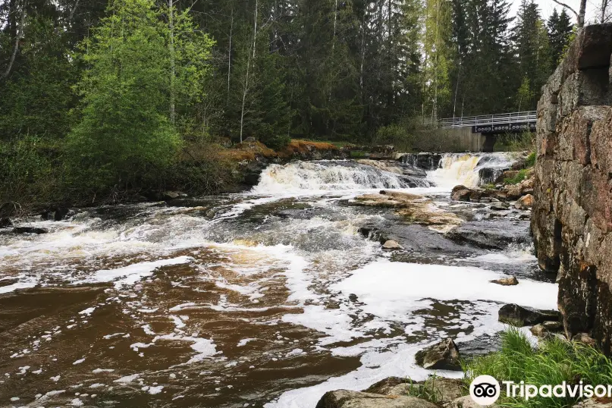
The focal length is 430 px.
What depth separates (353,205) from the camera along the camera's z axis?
13914 mm

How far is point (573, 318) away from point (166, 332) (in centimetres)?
429

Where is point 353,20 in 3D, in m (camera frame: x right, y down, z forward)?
(3.20, -12.30, 28.73)

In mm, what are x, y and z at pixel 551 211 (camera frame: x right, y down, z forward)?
(3559, 114, 6299)

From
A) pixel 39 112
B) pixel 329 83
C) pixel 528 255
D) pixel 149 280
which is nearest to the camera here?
pixel 149 280

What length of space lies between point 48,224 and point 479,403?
1221 cm

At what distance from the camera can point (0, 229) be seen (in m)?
10.9

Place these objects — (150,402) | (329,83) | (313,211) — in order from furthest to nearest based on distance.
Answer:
(329,83)
(313,211)
(150,402)

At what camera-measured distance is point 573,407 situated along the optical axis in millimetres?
2578

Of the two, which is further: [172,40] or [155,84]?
[172,40]

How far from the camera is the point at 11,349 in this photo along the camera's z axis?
14.9ft

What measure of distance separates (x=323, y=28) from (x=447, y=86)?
1393 centimetres

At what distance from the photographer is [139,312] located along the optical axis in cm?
566

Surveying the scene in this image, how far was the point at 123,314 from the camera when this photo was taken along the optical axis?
559cm

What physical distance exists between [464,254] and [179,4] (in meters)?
22.7

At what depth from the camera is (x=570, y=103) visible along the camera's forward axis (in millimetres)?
5430

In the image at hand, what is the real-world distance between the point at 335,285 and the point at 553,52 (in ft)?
137

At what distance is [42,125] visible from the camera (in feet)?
53.6

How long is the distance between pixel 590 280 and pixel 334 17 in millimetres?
28589

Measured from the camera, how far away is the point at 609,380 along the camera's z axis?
2.92 m

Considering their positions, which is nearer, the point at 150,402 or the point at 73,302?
the point at 150,402

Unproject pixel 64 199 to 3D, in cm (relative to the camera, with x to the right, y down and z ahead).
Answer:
(-768, -13, 1357)

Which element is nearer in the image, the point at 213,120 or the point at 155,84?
the point at 155,84
